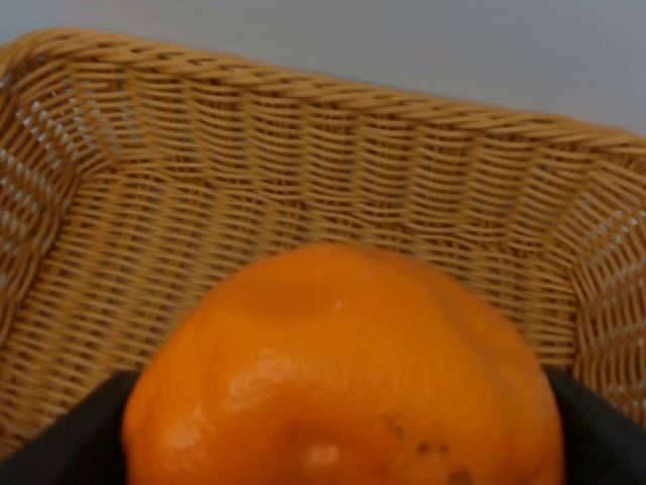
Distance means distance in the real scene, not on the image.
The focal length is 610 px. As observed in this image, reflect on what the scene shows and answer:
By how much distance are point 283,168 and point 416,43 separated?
0.08 metres

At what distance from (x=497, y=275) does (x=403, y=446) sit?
0.20m

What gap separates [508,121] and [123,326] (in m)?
0.18

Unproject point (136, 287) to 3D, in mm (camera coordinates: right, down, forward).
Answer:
(-82, 18, 270)

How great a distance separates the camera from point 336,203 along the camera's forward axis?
28.0cm

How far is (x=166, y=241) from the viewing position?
279 mm

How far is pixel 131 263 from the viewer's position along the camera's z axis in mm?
274

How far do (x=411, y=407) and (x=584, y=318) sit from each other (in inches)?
8.00

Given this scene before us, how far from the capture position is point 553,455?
0.297 ft

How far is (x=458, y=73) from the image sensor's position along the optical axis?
243mm

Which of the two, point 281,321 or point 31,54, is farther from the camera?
point 31,54

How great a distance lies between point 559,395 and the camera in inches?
4.57

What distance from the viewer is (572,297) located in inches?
10.43

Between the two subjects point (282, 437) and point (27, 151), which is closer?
point (282, 437)

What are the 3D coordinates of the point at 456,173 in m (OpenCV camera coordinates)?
(0.056, -0.030, 0.255)

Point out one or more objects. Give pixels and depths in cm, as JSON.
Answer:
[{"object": "orange", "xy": [343, 375], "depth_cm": 8.0}]

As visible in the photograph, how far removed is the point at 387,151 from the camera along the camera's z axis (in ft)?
0.83

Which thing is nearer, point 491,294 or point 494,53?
point 494,53
